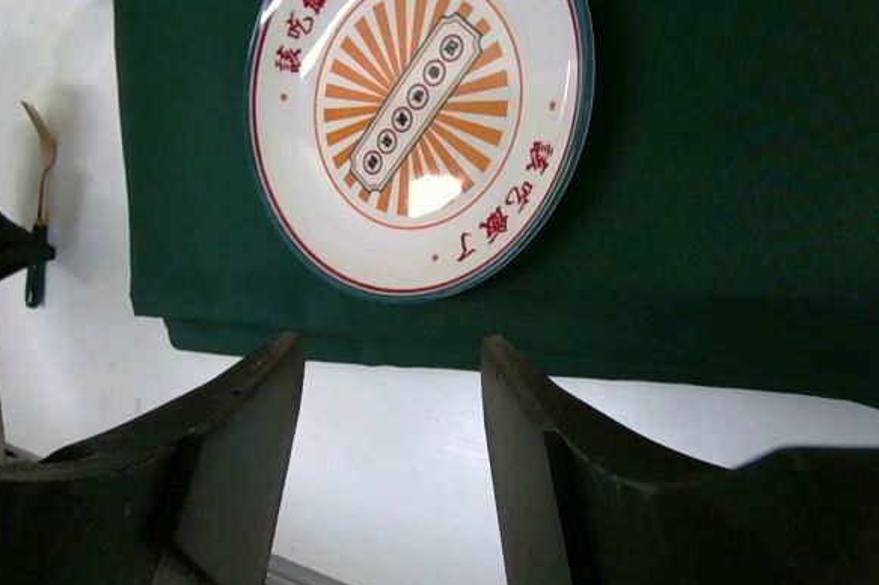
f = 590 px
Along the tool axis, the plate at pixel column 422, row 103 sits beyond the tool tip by 0.171 metres.
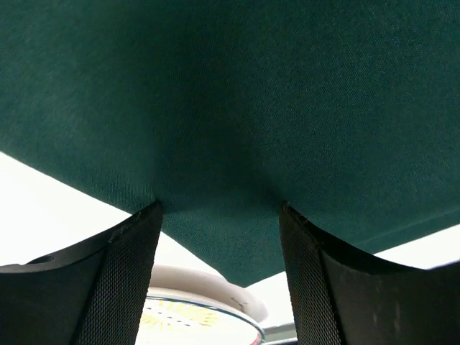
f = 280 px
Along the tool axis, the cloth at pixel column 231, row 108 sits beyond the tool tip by 0.007 metres.
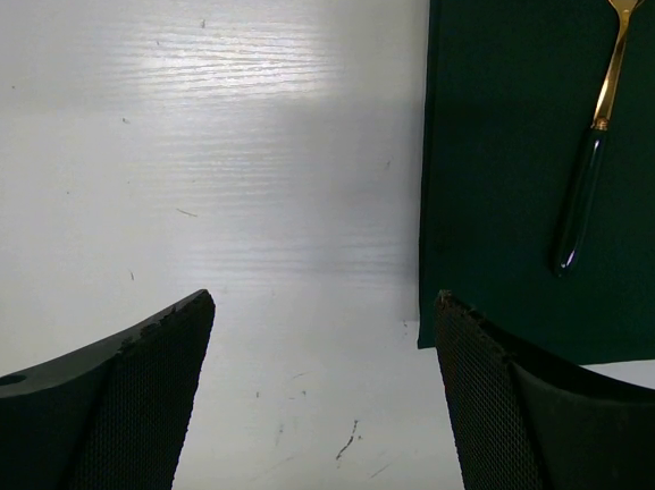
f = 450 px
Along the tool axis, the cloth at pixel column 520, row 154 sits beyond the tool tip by 0.102 metres.
